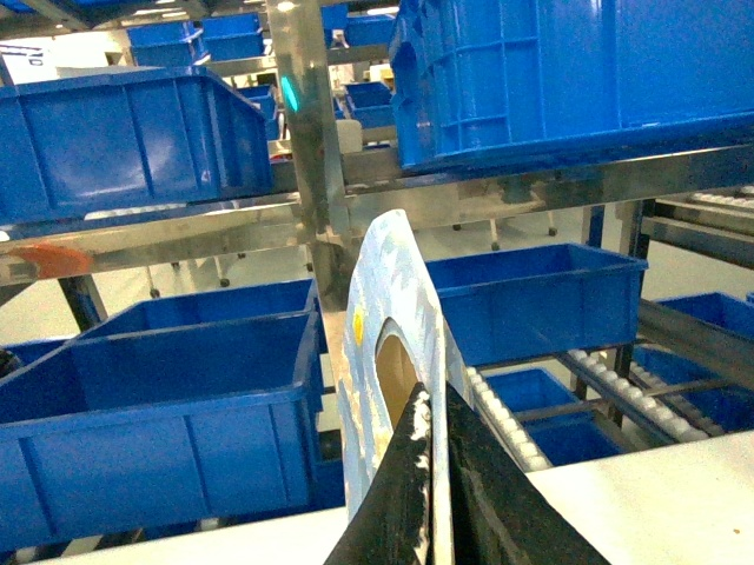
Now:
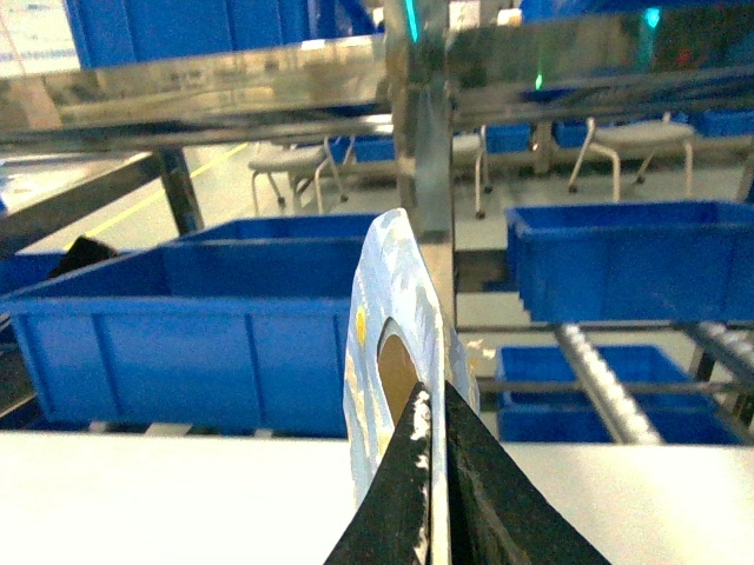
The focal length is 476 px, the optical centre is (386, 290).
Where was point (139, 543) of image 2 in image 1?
out of view
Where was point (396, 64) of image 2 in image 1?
[307, 218]
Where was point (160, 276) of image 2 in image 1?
[72, 375]
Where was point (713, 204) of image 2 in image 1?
[566, 246]
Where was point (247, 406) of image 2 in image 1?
[192, 499]
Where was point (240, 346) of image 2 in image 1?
[180, 445]
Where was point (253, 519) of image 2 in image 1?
out of view
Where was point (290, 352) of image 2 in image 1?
[229, 442]
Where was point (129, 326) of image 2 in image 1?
[61, 444]
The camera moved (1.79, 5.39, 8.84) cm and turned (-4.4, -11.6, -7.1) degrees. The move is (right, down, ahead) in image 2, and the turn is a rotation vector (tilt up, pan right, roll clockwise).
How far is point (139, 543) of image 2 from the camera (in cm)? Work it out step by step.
Same point in image 1: out of view, so can't triangulate
Depth by eye ≈ 40.2 cm
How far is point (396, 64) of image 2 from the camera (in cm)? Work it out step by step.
Same point in image 1: (307, 218)
Lens distortion: small
With the camera's turn undone = (307, 218) rotated by (4.4, 11.6, 7.1) degrees = (415, 178)
Disparity in y = 178 - 64 = 114 px
Pixels from centre = 178 - 290 = -112 px
Depth = (focal length * move down - pixels from centre * move ahead) / disparity = (476 * 5.39 - (-112) * 8.84) / 114 = (2565.64 - (-990.08)) / 114 = 3555.72 / 114 = 31.2 cm
